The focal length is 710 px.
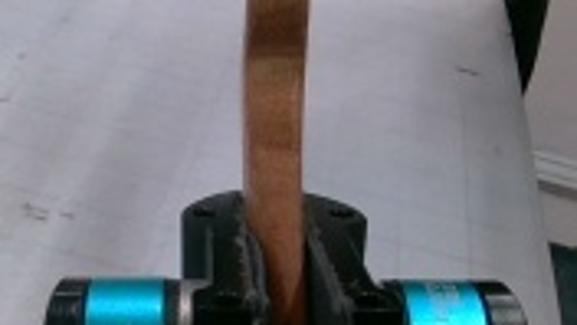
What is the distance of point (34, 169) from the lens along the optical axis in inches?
8.86

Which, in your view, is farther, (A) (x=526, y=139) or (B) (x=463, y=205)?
(A) (x=526, y=139)

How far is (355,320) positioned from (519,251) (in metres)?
0.18

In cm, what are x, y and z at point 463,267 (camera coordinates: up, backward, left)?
(-3.4, -23.5, -5.5)

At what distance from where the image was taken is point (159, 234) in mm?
216

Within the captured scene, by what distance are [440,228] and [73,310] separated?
0.18 meters

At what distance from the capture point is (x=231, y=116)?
269mm

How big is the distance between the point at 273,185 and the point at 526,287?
0.16m

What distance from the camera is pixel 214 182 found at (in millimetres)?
239

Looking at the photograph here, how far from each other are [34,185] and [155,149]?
0.146 ft

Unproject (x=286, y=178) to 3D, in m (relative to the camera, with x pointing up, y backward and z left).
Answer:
(-0.002, -0.096, 0.000)

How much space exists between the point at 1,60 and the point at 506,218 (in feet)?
0.64

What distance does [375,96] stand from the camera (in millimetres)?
299

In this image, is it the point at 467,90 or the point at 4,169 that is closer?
the point at 4,169

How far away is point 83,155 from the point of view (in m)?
0.23

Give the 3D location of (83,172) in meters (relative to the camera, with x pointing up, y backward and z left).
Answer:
(-0.003, -0.229, 0.068)

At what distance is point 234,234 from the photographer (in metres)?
0.10

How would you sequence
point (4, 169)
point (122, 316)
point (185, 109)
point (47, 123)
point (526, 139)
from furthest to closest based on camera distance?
point (526, 139) > point (185, 109) > point (47, 123) > point (4, 169) > point (122, 316)

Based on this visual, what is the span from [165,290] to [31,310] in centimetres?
12.0

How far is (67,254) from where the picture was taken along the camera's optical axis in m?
0.20

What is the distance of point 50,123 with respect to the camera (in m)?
0.24

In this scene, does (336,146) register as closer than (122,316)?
No

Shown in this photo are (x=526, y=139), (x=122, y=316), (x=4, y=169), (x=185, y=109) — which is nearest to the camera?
(x=122, y=316)
